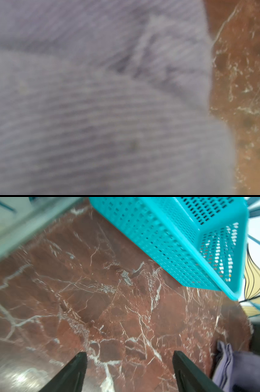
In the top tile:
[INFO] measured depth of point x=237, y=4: 0.186 m
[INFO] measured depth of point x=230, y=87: 0.182 m
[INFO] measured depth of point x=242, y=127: 0.187 m
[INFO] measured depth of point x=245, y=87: 0.190 m
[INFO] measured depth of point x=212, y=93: 0.174 m
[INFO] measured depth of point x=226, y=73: 0.180 m
